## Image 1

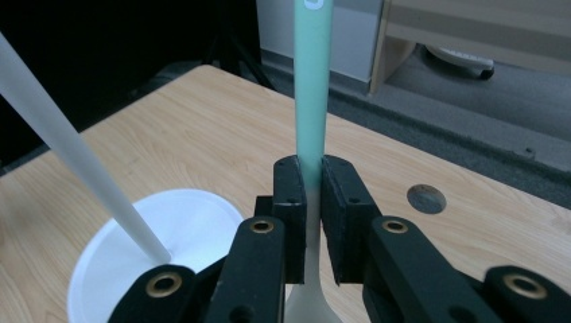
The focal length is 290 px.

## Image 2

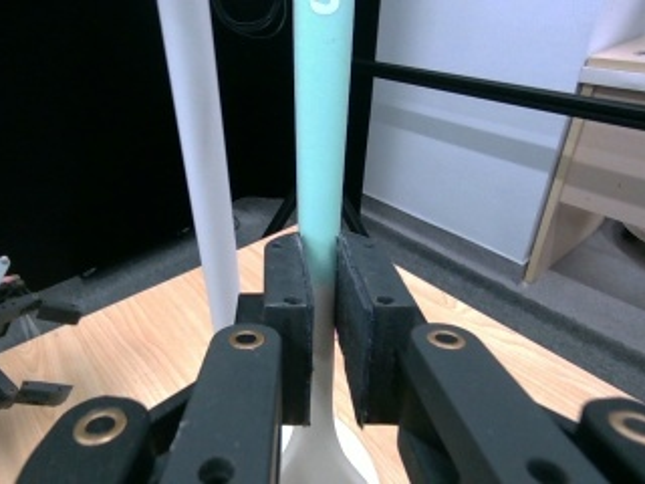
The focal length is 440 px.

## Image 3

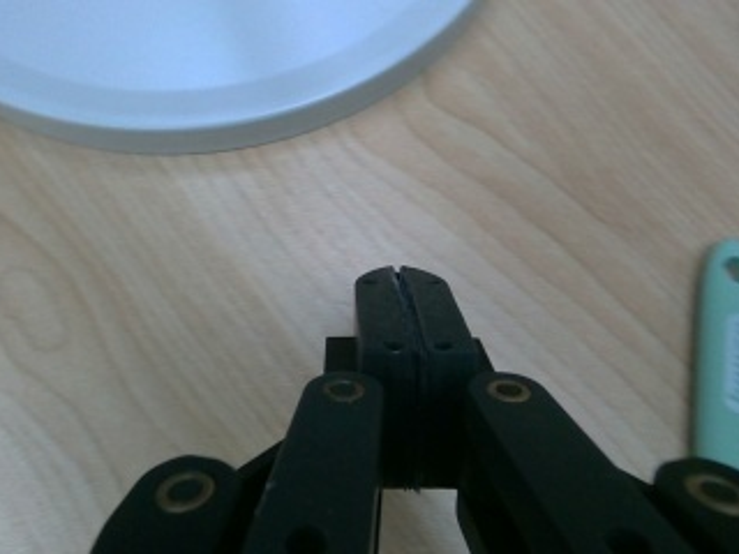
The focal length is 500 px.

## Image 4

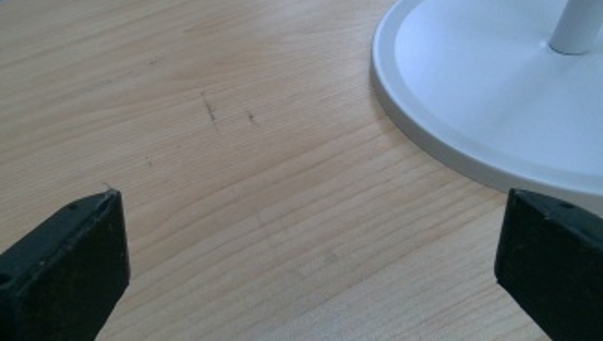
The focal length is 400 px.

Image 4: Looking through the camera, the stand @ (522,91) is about 215 mm away.
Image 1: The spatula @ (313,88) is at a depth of 85 mm.
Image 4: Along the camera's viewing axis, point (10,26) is 339 mm out.
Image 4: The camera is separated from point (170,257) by 180 mm.
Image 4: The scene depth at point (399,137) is 216 mm.
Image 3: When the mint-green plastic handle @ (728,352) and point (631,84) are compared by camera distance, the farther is point (631,84).
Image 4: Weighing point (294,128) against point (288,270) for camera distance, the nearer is point (288,270).
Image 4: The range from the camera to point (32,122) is 250 mm.
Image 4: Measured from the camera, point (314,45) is 276 mm away.
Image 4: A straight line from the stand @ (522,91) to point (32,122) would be 293 mm long.
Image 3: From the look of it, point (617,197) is 141 mm from the camera.
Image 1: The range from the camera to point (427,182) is 410 mm.
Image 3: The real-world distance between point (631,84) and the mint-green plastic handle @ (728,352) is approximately 81 mm.
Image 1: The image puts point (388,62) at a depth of 1610 mm.
